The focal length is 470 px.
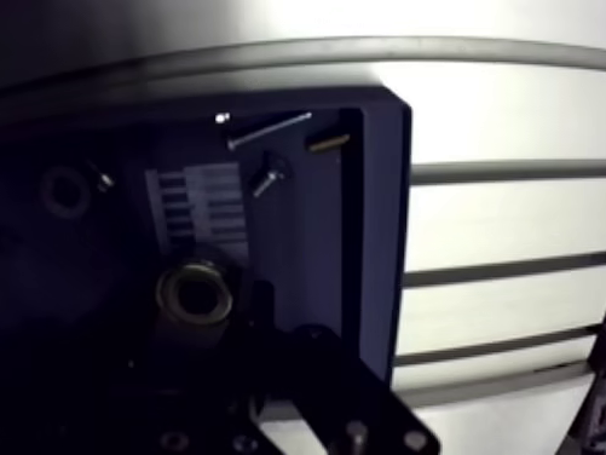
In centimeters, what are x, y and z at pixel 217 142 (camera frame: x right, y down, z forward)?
(-3.0, -3.0, 16.2)

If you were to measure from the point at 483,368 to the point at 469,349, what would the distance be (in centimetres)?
1.6

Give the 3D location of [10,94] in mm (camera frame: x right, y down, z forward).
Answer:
(-117, -55, 155)

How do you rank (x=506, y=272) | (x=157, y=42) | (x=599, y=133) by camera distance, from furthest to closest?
(x=506, y=272) → (x=599, y=133) → (x=157, y=42)

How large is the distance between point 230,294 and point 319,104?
0.08 metres

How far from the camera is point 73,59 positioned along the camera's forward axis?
0.15 m

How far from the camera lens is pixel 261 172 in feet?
0.54

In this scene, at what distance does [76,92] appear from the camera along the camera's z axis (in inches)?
6.21

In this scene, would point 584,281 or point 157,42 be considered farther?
point 584,281

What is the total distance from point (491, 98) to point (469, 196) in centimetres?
4.2

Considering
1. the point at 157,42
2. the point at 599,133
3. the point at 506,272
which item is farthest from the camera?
the point at 506,272

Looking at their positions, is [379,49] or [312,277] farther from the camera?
[312,277]

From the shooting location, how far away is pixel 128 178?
0.17 m

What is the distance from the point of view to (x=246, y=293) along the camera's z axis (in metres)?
0.16

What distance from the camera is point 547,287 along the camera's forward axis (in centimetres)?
21.1

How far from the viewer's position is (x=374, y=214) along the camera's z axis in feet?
0.51

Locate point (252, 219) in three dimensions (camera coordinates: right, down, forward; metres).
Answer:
(-0.019, -0.003, 0.177)

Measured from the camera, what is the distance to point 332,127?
0.528 feet

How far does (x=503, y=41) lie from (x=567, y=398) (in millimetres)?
207

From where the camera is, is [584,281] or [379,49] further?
[584,281]

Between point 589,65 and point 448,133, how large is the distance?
77 mm

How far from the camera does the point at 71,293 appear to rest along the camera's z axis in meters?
0.19

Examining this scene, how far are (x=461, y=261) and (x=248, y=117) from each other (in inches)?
4.43
